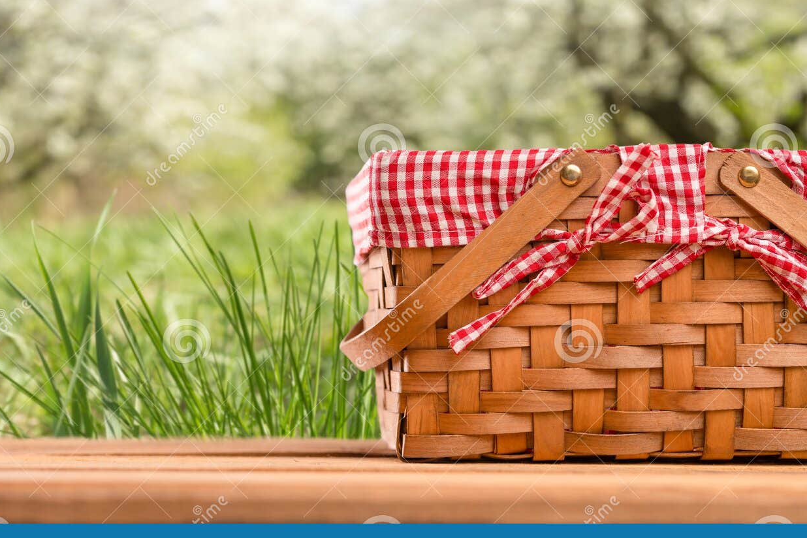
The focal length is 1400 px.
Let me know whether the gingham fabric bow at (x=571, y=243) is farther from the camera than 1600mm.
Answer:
No.
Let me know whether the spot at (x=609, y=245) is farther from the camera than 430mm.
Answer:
Yes.
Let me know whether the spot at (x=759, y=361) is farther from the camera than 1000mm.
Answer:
No.
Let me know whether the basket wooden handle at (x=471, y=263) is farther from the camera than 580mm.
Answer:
Yes.
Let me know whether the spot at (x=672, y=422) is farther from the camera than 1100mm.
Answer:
No.
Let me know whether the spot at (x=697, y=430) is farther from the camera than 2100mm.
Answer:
No.
